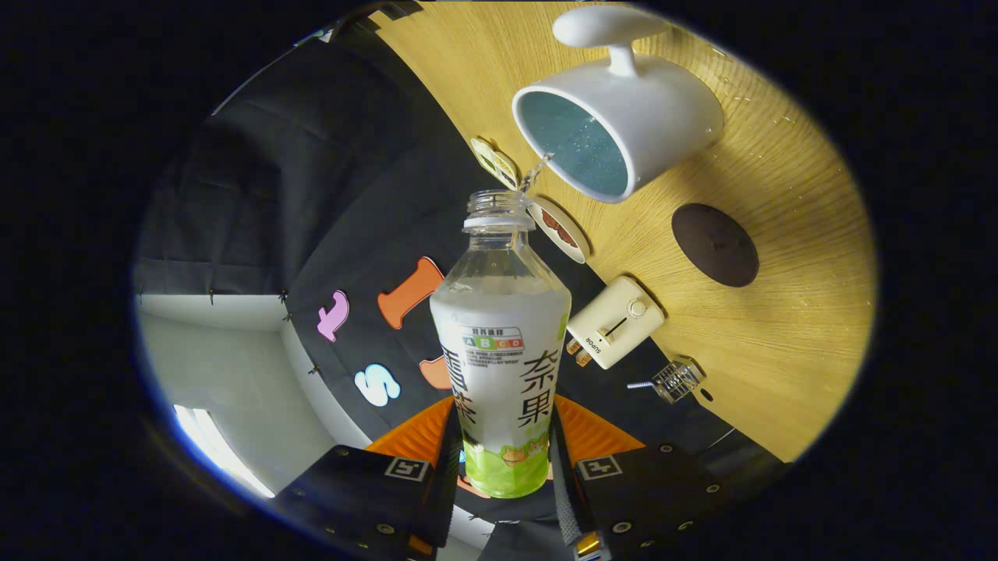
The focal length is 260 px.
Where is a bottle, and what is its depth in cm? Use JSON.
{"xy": [503, 366], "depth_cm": 8.9}
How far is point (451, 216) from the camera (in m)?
0.801
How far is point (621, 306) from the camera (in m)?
0.357
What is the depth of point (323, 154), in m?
0.702
